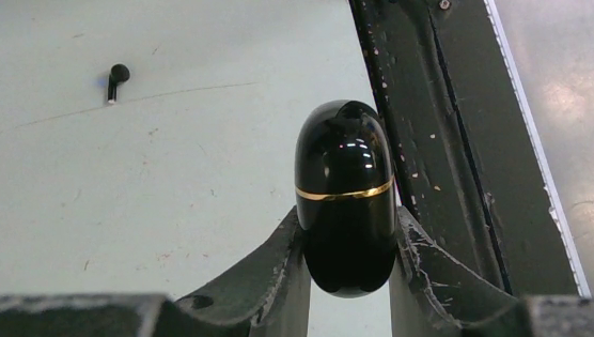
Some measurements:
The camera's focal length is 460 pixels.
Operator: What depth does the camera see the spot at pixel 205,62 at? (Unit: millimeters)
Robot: 400
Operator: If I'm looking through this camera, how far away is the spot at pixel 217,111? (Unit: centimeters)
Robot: 38.9
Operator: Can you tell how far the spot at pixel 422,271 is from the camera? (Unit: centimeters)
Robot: 9.1
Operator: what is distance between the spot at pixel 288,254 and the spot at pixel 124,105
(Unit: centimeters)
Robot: 32.2
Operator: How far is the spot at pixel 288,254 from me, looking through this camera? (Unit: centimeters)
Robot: 10.6
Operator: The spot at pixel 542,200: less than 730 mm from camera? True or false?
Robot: True.
